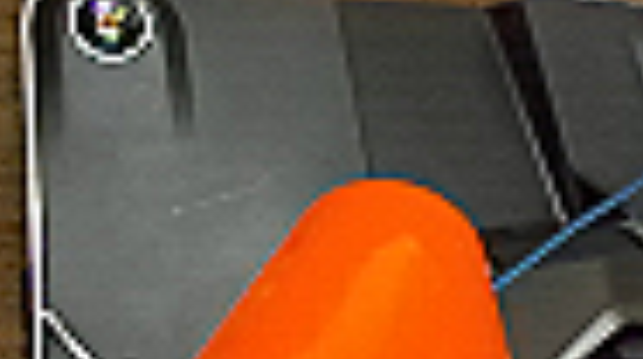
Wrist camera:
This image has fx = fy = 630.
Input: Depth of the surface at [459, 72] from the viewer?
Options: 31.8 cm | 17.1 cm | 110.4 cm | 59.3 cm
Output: 59.3 cm
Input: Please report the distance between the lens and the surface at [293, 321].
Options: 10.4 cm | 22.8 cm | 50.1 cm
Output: 10.4 cm
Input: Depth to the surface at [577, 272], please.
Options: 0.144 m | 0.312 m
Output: 0.312 m
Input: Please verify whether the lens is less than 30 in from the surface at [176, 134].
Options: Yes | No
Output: Yes
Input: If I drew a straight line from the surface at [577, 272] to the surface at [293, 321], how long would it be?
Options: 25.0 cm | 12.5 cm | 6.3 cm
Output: 25.0 cm
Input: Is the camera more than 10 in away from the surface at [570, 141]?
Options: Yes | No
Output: Yes
